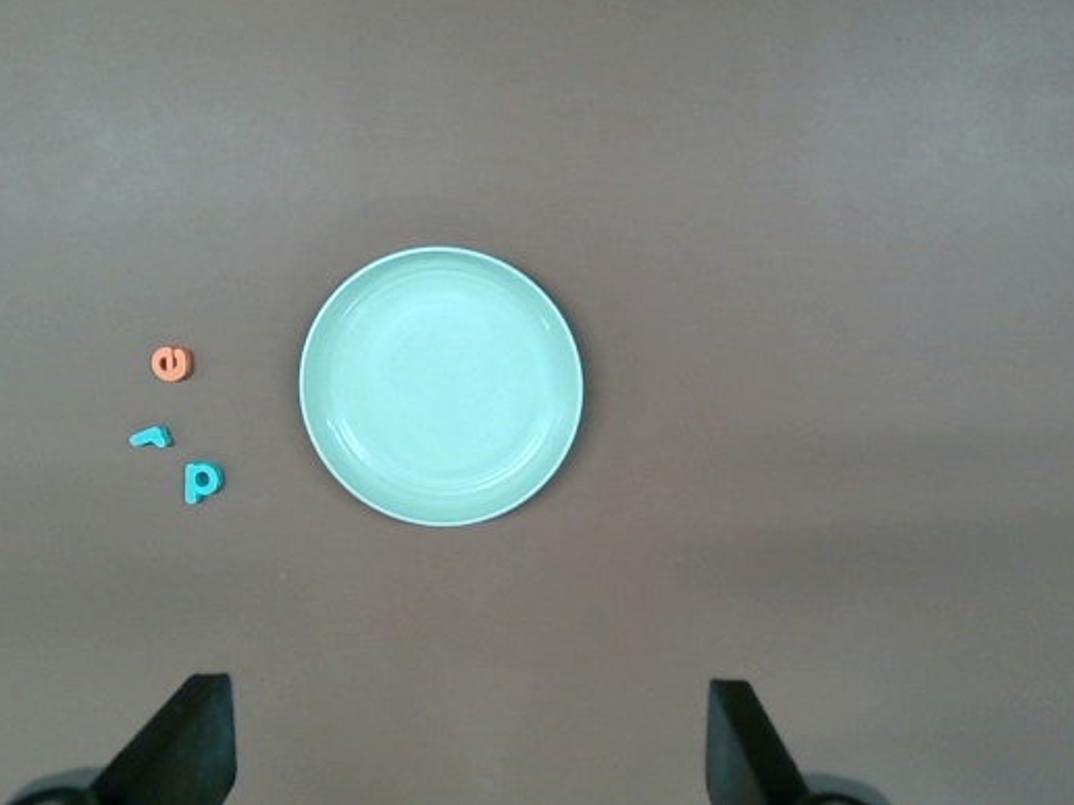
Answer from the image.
<question>Not the length, the width: how wide is the green plate, in cm?</question>
<answer>Measured across, the green plate comes to 20.0 centimeters.</answer>
<question>How far does the brown table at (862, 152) lie from the point of view of this shot, in cm?</question>
<answer>Along the camera's viewing axis, the brown table is 56.1 centimeters out.</answer>
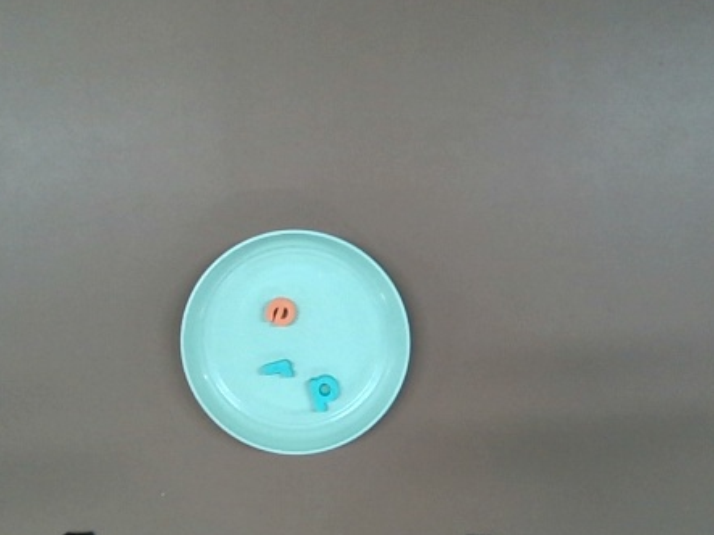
<question>How far does the green plate lie from the point of view of this shot, in cm?</question>
<answer>Along the camera's viewing axis, the green plate is 56.6 centimeters out.</answer>
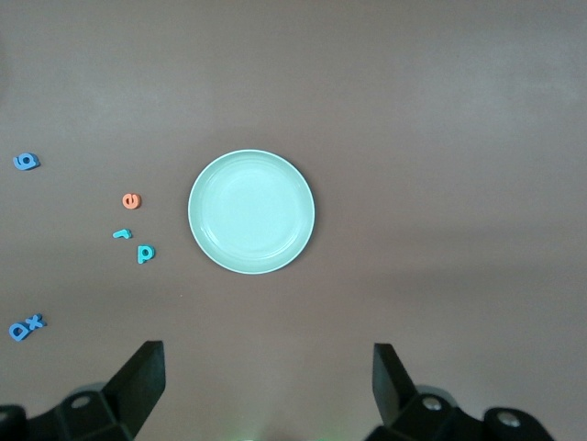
<question>How far does the pale green plate lie from the point of view of this shot, in cm?</question>
<answer>Along the camera's viewing axis, the pale green plate is 58.0 centimeters out.</answer>
